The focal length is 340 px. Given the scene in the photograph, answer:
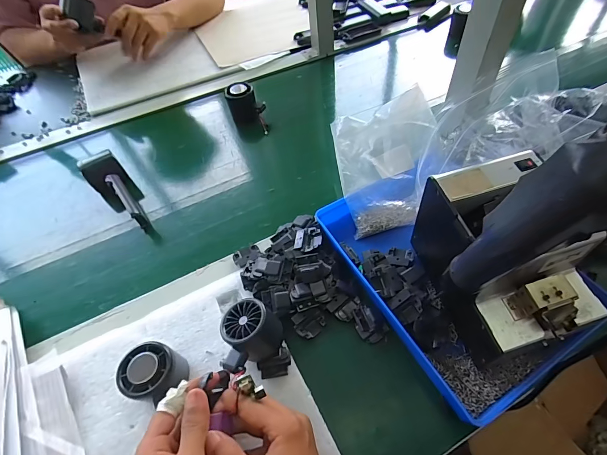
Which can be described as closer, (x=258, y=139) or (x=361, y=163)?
(x=361, y=163)

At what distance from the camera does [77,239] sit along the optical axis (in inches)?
22.28

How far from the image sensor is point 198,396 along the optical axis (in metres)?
0.311

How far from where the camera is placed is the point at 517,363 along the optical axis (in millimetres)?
364

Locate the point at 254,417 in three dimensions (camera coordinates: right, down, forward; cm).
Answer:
(-4.3, 17.2, 31.5)

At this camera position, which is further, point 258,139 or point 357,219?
point 258,139

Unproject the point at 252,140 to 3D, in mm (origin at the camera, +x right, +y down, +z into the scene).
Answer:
(-97, -172, 683)

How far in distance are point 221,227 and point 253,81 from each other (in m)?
0.332

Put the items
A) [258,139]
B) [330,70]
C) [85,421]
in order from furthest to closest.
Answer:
[330,70]
[258,139]
[85,421]

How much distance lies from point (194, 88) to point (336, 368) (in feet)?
2.167

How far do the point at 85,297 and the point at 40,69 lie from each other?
0.670 metres

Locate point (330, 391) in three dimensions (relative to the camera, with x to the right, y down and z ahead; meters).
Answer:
(0.032, 0.187, 0.389)

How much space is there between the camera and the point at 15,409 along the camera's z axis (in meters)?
0.399

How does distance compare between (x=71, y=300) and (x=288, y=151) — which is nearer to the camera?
(x=71, y=300)

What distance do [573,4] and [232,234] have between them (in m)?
1.370

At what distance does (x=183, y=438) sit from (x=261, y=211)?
329mm

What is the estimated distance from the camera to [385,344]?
406 millimetres

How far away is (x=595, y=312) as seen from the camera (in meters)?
0.312

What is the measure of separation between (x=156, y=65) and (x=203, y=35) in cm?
15.4

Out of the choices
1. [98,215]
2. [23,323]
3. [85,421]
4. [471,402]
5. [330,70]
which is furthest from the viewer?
[330,70]

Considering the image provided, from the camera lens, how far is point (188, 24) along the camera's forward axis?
0.894 meters

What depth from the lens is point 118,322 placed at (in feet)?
1.527

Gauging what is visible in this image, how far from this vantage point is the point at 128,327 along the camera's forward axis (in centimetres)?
45.8
